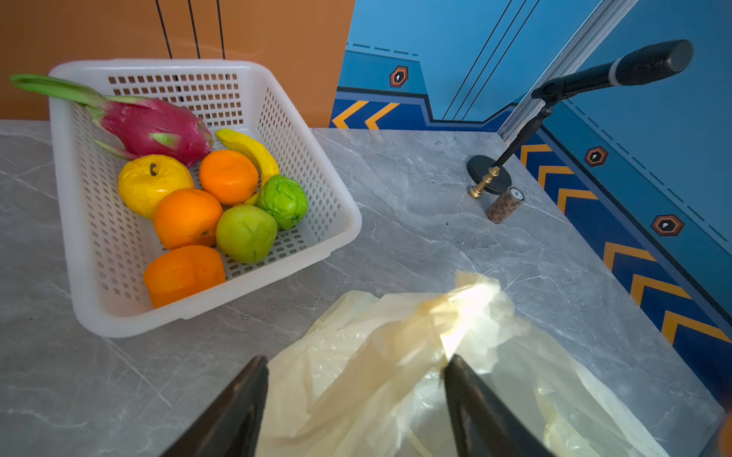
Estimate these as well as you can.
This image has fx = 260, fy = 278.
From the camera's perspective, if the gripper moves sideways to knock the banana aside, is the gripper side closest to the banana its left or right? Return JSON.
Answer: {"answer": "left"}
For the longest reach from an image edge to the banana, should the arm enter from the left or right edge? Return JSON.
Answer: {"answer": "right"}
